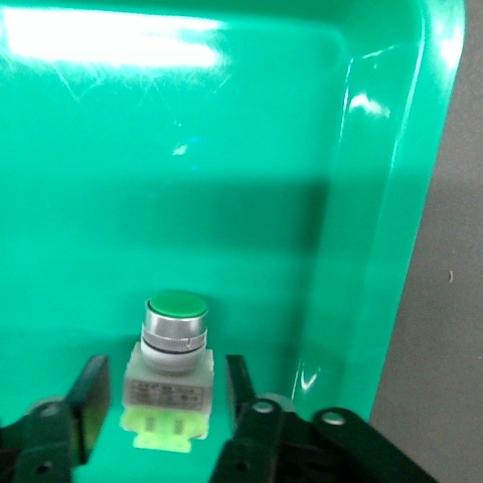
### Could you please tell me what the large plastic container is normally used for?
Holding or carrying items

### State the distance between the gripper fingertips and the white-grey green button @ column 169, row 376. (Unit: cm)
The gap is 1.5cm.

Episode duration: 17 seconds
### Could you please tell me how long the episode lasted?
The episode lasted 17 seconds.

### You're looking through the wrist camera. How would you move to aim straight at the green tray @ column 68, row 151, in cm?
Translate 4.0cm to the left and 10.1cm up.

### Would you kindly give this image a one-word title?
Button

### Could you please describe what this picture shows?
A push button with a green cap lies in a shiny green plastic tray, between the two black fingers of a gripper.

